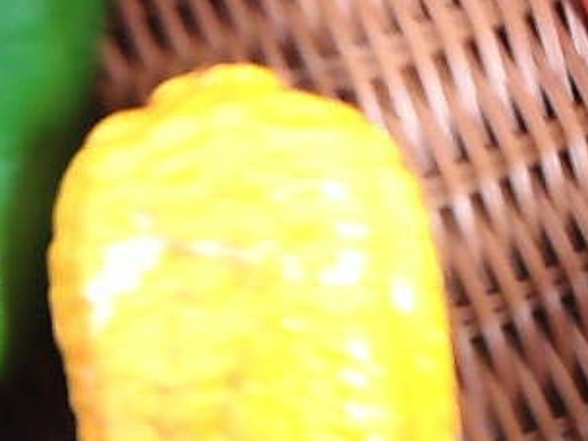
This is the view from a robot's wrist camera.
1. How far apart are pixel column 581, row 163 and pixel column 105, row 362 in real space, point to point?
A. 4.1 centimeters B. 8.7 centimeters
B. 8.7 centimeters
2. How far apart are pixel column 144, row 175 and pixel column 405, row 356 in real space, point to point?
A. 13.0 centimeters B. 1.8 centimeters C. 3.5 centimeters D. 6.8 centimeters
C. 3.5 centimeters
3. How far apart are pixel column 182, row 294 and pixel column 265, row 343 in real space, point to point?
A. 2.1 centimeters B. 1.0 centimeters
B. 1.0 centimeters
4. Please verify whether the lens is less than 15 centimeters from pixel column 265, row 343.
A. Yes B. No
A. Yes
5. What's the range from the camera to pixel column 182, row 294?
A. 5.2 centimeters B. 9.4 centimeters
B. 9.4 centimeters
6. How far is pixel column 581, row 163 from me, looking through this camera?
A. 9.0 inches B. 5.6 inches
B. 5.6 inches
